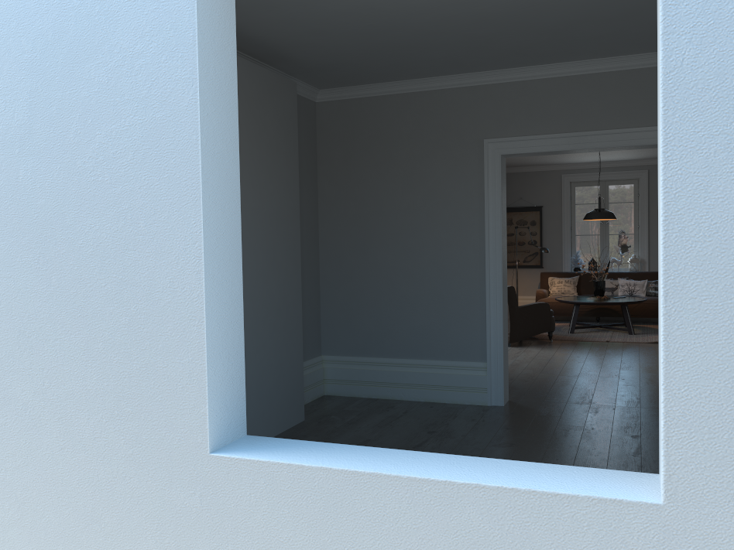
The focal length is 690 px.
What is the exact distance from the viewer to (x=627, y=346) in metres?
8.76

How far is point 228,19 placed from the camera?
2043 millimetres

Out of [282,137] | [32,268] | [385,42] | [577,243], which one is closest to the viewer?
[32,268]

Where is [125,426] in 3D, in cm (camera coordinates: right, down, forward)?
(-72, 45, 205)

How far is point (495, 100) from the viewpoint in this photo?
5596mm

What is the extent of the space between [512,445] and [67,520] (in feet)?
10.2

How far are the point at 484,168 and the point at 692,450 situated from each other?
4.32 metres

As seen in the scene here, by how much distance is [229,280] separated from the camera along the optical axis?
6.70ft

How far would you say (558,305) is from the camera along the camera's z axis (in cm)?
1120

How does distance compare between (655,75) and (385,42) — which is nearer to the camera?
(385,42)

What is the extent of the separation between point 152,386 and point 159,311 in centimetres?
22

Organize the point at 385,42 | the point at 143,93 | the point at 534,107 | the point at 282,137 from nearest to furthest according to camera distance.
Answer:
the point at 143,93 < the point at 385,42 < the point at 282,137 < the point at 534,107

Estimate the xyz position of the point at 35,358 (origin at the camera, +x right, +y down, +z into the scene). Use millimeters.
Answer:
(-1047, 264, 2170)

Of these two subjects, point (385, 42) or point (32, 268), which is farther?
point (385, 42)

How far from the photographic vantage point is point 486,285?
565cm

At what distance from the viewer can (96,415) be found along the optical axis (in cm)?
209

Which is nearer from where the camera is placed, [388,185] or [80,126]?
[80,126]

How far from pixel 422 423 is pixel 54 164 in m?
3.67

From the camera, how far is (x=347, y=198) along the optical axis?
6.12m

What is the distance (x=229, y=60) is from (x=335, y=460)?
1.20 meters

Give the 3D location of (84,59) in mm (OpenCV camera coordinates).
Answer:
(-840, -643, 2043)

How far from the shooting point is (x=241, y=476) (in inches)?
75.2

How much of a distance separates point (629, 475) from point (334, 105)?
4946 mm
